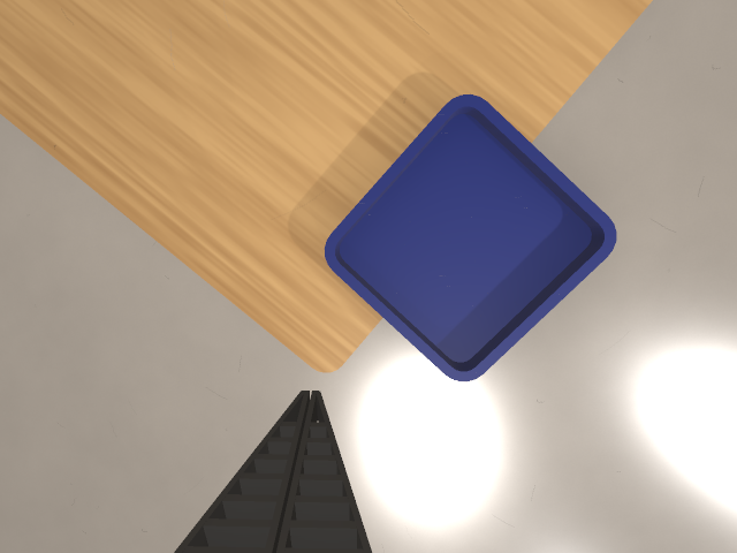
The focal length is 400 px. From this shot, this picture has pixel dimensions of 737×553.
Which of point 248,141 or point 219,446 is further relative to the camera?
point 219,446

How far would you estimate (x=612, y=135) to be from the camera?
0.209 metres

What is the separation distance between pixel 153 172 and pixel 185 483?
201 mm

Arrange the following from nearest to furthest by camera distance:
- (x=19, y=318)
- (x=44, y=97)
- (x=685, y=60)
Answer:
(x=685, y=60) < (x=44, y=97) < (x=19, y=318)

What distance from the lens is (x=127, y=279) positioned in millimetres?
248

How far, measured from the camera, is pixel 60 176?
9.55 inches

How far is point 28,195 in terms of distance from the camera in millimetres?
246

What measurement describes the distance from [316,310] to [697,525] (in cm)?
25.7

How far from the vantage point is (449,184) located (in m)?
0.217

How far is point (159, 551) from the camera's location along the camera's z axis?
0.897 ft

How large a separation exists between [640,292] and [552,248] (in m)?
0.055

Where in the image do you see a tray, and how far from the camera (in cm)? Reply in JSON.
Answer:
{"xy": [469, 239], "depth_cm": 22.0}

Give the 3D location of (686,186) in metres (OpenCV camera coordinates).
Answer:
(0.167, -0.047, 0.208)

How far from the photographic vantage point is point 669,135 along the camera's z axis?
0.675 feet

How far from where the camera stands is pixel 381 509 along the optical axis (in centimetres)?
25.2

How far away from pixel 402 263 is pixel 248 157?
107 mm

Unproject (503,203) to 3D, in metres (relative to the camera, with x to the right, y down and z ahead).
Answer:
(0.073, -0.040, 0.215)

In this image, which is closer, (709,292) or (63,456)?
(709,292)
